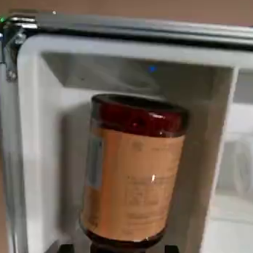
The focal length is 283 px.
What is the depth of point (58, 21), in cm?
10.2
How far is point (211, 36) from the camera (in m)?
0.10
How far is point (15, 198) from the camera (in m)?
0.13
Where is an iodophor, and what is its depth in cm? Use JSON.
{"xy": [130, 185], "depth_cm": 11.8}
